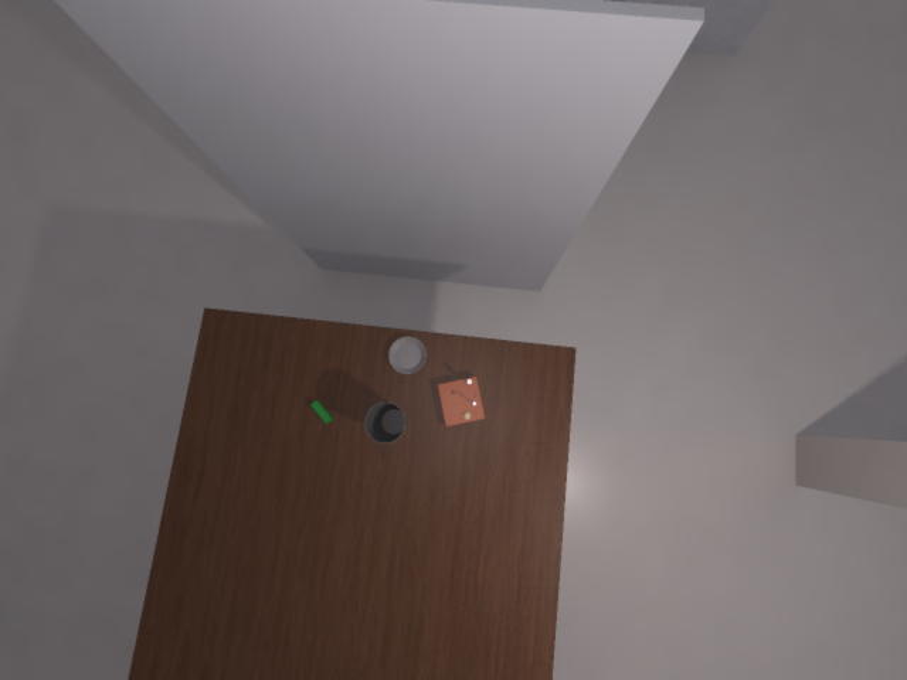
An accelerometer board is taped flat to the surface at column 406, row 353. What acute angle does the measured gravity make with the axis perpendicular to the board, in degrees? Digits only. 1
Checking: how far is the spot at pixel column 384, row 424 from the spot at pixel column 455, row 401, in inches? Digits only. 6.9
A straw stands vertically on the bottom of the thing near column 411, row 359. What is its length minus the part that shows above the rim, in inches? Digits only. 0.4
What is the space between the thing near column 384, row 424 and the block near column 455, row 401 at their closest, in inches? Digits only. 3.3
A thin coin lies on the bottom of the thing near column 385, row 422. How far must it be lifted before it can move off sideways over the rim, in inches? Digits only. 4.6
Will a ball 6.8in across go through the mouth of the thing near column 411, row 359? No.
